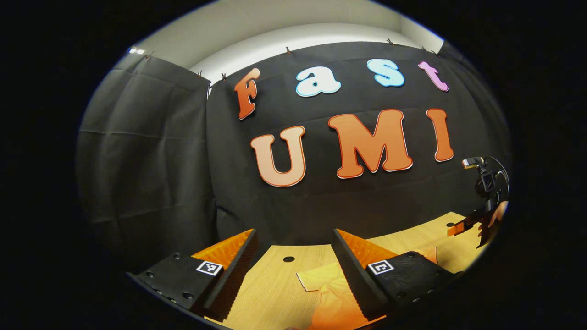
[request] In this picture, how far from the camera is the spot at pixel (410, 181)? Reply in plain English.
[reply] Seen from the camera, the spot at pixel (410, 181) lies at a depth of 55.3 centimetres.
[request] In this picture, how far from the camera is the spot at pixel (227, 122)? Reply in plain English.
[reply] Seen from the camera, the spot at pixel (227, 122) lies at a depth of 89.2 centimetres.
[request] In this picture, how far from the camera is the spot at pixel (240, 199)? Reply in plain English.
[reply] Seen from the camera, the spot at pixel (240, 199) lies at a depth of 77.9 centimetres.
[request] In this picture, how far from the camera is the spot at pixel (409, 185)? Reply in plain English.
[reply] Seen from the camera, the spot at pixel (409, 185) lies at a depth of 55.6 centimetres.
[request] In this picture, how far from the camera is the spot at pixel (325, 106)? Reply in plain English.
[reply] Seen from the camera, the spot at pixel (325, 106) lies at a depth of 69.0 centimetres.
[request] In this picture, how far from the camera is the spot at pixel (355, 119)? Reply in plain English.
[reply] Seen from the camera, the spot at pixel (355, 119) lies at a depth of 63.0 centimetres.
